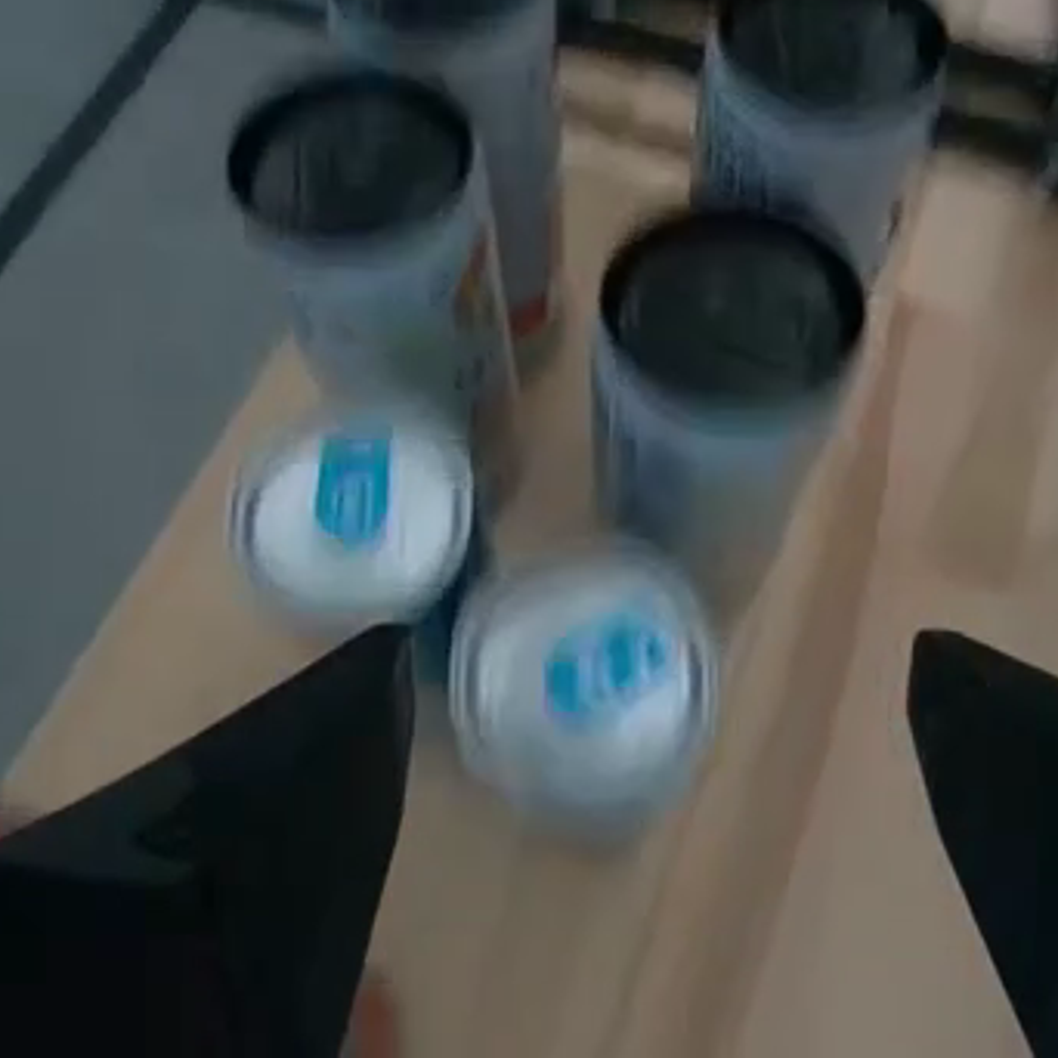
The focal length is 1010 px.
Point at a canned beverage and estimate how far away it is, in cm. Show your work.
Position in the image: (354, 159)
Edge pixels: (319, 71), (450, 419)
Apparent span = √((450 - 319)² + (419 - 71)²) = 372 px
Physical span ≈ 8.8 cm
Distance = focal length · physical span / apparent span = 1010 · 8.8 / 372 = 23.9 cm
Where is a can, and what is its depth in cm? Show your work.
Position in the image: (827, 41)
Edge pixels: (707, 58), (925, 146)
Apparent span = √((925 - 707)² + (146 - 58)²) = 235 px
Physical span ≈ 5.6 cm
Distance = focal length · physical span / apparent span = 1010 · 5.6 / 235 = 24.1 cm
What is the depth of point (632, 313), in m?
0.203
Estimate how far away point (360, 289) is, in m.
0.213
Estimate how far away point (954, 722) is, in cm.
9.6
